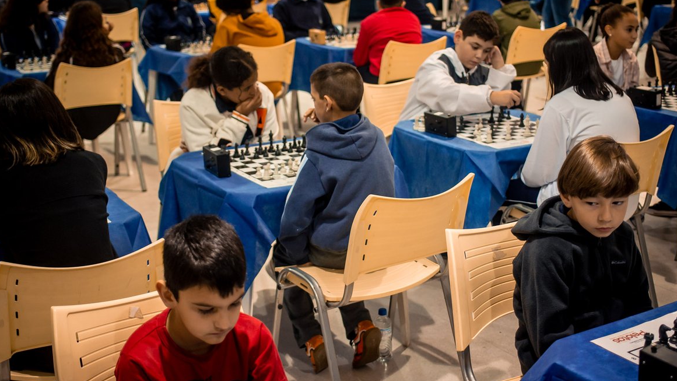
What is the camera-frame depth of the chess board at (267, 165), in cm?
343.4
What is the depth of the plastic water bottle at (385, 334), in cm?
337.1
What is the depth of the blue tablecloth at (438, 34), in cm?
692.2
